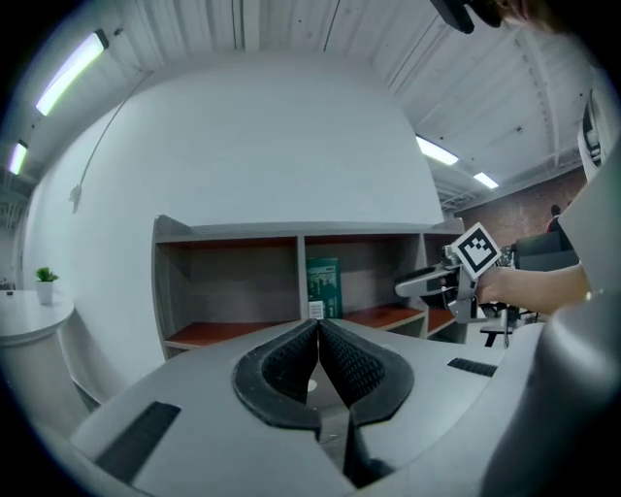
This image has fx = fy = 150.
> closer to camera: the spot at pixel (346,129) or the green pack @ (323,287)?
The green pack @ (323,287)
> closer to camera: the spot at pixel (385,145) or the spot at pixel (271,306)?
The spot at pixel (271,306)
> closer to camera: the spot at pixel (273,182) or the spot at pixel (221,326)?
The spot at pixel (221,326)
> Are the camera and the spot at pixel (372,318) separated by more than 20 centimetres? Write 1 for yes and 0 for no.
1
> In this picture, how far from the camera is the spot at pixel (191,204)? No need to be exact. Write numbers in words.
Thirty-seven centimetres
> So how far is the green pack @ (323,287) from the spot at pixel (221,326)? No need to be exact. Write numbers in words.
Twenty-nine centimetres
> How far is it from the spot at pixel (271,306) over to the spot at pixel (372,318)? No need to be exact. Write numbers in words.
Twenty-seven centimetres
